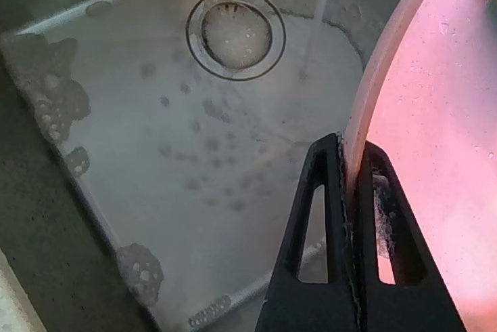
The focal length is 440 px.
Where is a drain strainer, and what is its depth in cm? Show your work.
Location: (235, 28)
Edges: (186, 34), (285, 34)
Apparent span = 285 − 186 = 99 px
Real span ≈ 11.7 cm
Depth = focal length × real span / apparent span = 440 × 11.7 / 99 = 52.0 cm
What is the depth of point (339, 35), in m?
0.556
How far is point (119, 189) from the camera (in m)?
0.466
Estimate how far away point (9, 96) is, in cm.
43.1
